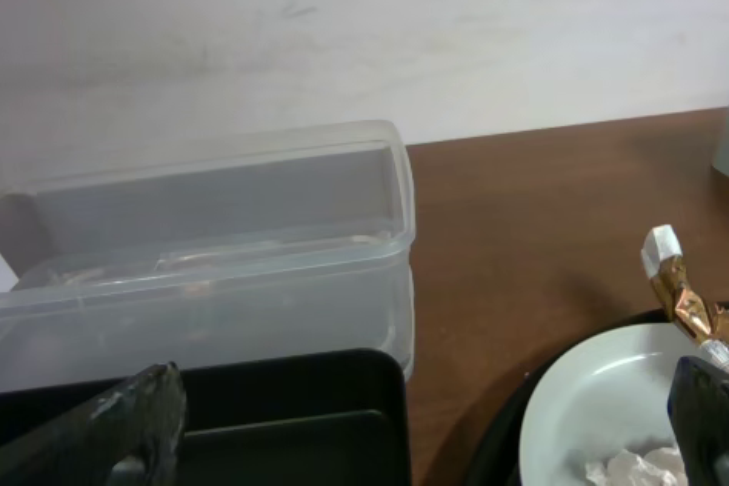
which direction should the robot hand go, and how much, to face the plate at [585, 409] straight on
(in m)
right: 0.084 / down: 0.145
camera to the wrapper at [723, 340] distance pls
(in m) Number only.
0.274
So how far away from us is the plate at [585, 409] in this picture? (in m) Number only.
0.271
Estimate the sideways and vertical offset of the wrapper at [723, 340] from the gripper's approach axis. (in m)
right: 0.162 / down: 0.113
